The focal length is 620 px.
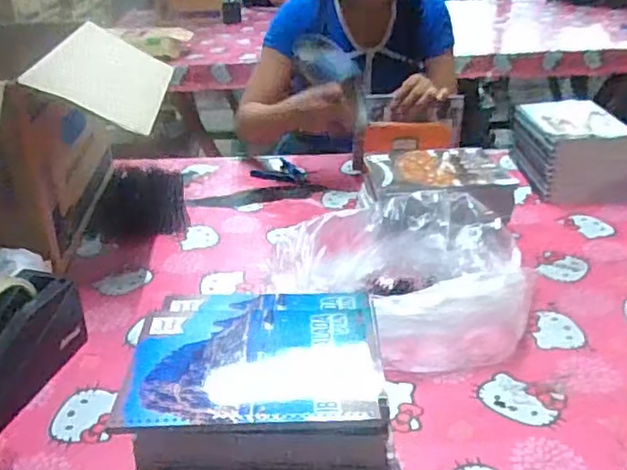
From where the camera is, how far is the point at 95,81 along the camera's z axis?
0.885m

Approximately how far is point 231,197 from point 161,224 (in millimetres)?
188

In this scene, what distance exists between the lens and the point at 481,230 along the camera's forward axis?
828 millimetres

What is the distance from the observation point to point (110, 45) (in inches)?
41.90

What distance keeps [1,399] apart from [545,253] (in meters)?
0.769

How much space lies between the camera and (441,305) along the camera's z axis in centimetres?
70.9

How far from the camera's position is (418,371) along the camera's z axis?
0.722m

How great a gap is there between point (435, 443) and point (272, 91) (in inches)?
35.97

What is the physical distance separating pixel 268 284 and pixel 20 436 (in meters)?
0.328

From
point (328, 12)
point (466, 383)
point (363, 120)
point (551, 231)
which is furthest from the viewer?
point (328, 12)

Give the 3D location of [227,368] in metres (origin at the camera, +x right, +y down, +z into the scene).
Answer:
(-0.070, 0.108, 0.502)

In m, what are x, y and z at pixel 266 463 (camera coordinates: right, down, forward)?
(-0.038, 0.183, 0.498)

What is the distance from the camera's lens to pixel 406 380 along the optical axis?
2.342 feet

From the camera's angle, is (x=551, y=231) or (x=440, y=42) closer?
(x=551, y=231)

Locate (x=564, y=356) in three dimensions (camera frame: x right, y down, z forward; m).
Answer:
(0.295, 0.143, 0.741)

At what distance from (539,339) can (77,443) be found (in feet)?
1.807

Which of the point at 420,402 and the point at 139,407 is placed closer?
the point at 139,407

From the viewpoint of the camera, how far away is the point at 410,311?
0.708m

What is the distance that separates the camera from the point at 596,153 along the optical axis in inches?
43.39

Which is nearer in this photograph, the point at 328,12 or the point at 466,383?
the point at 466,383

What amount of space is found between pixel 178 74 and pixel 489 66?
1156 mm

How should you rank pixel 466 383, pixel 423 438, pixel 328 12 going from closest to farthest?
1. pixel 423 438
2. pixel 466 383
3. pixel 328 12

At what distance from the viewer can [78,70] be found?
0.883m
